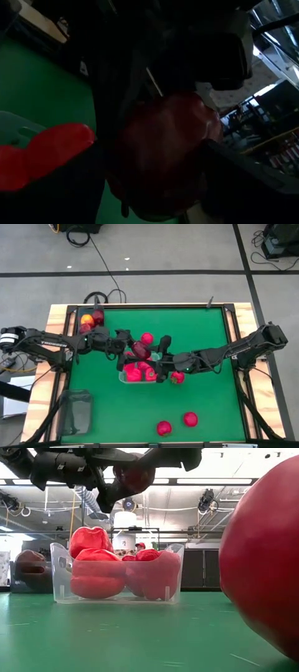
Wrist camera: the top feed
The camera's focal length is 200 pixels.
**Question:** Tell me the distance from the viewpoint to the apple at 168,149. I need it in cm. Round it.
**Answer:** ~10 cm

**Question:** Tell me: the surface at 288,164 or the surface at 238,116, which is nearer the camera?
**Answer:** the surface at 288,164

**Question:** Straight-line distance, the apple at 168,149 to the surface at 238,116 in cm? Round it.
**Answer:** ~393 cm

